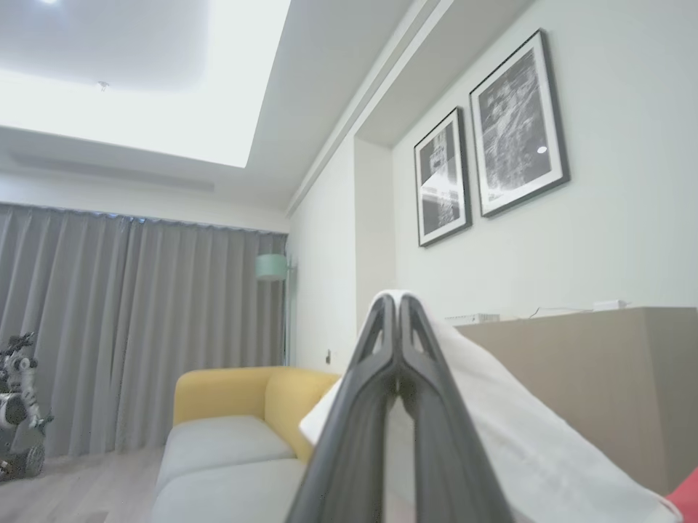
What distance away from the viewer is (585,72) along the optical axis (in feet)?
3.64

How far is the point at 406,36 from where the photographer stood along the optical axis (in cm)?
174.7

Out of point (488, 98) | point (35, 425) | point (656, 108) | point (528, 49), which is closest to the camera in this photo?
point (656, 108)

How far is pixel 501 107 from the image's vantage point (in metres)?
1.44

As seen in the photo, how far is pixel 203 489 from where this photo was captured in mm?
1189

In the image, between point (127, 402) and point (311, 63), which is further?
point (127, 402)

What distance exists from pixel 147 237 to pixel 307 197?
1.59 metres

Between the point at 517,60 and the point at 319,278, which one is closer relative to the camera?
the point at 517,60

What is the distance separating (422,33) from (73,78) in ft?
7.30

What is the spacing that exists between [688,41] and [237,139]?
9.096 feet

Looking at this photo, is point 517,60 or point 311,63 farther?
point 311,63

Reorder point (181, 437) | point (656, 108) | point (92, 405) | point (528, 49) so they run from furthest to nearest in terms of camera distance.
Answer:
1. point (92, 405)
2. point (181, 437)
3. point (528, 49)
4. point (656, 108)

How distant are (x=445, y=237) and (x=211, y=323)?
266.8 cm

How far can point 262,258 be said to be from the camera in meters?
3.36

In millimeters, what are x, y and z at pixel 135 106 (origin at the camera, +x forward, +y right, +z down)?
(2645, -1465, -1072)

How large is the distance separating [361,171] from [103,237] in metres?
2.59

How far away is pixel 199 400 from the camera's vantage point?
264.2cm

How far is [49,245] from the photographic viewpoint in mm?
3299

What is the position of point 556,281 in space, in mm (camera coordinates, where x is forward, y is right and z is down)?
(1140, 712, 68)

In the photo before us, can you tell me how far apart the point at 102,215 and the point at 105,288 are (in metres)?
0.68

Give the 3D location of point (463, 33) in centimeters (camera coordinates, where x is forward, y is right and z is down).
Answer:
(156.6, 51.2, -102.5)

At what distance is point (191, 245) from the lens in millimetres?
3711

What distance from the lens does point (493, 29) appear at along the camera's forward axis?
1.53 meters
